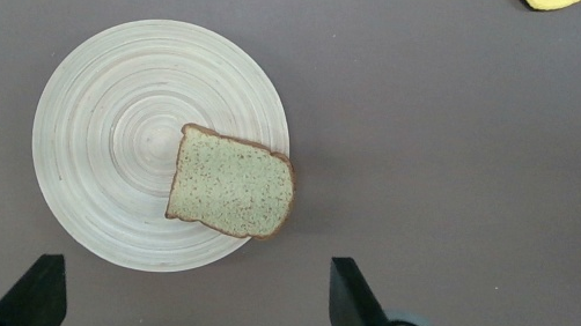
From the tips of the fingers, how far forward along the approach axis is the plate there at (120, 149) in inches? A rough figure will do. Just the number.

15

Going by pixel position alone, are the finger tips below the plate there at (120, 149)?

yes

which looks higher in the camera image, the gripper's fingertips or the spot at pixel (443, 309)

the gripper's fingertips

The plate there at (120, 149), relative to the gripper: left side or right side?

left

